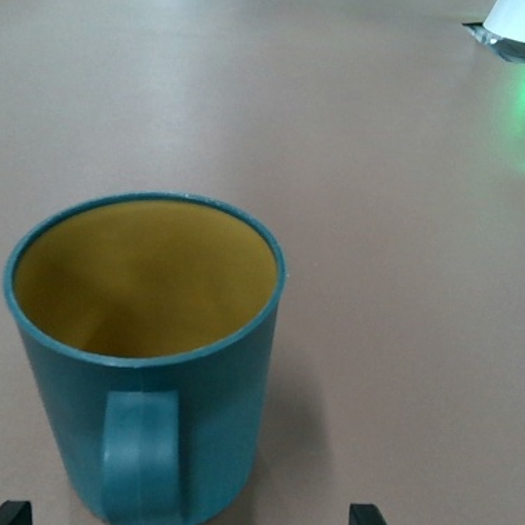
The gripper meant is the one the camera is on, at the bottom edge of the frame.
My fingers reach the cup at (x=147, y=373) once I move 8 mm left, 50 mm up and 33 mm back.
